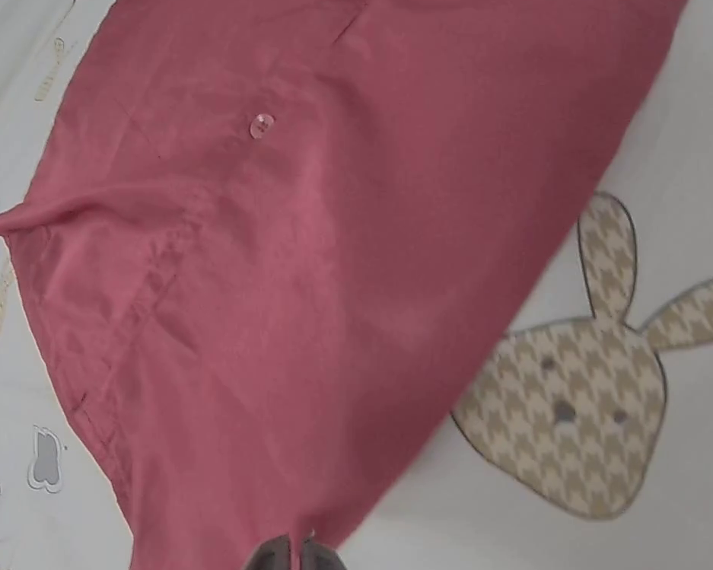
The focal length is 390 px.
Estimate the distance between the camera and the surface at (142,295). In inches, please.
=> About 6.2in.
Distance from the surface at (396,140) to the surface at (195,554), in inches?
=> About 6.3in.
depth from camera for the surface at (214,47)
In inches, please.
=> About 7.2in.
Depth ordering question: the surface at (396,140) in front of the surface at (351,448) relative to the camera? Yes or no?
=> No.
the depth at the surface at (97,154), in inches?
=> About 8.4in.
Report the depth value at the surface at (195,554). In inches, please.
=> About 4.5in.
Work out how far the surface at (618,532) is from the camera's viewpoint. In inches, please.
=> About 3.1in.
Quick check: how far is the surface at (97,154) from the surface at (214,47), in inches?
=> About 4.0in.
